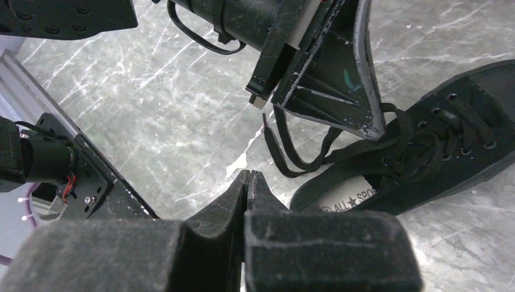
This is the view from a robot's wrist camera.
The shoe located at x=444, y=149, left of the hand or right of it?
right
Is the printed label left or right of the gripper, and by how much? A rough figure will do. Spell it out.
three inches right
In the approach direction, what's the distance between the fingertips and the shoe? A rough figure will do. Spell it out.
two inches
How far back from the lens is the printed label? A rough figure will do. Spell it out.
nine inches
